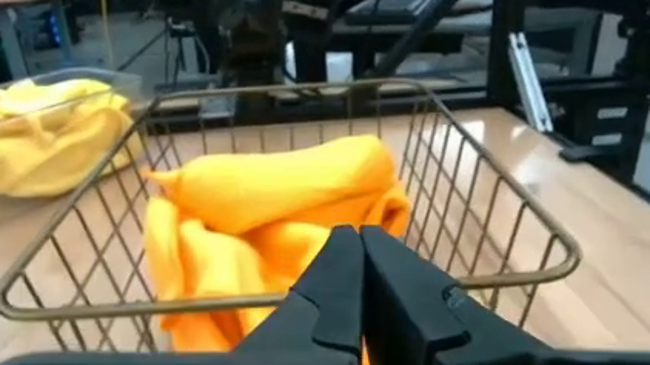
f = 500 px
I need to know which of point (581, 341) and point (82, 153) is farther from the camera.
point (82, 153)
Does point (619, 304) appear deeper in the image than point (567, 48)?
no
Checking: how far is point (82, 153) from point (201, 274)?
35.1 cm
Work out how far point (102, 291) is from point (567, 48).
382.2 cm
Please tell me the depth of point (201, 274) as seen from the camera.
27.8 cm
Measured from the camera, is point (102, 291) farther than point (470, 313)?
yes
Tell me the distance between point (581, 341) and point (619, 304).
5.4 cm
